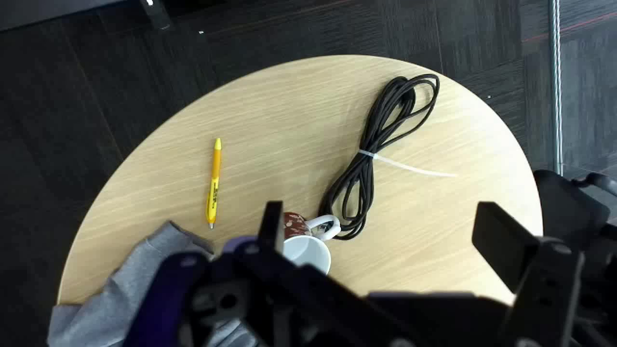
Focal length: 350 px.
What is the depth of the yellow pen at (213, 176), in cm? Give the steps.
Real span ≈ 13.7 cm
Endpoints: (210, 228), (217, 138)
Span in pixels = √((217 − 210)² + (228 − 138)²) = 90 px
Distance from the camera = focal length × real span / span in pixels = 350 × 13.7 / 90 = 53.3 cm
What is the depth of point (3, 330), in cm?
114.4
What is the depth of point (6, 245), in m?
1.069
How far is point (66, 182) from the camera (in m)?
1.065
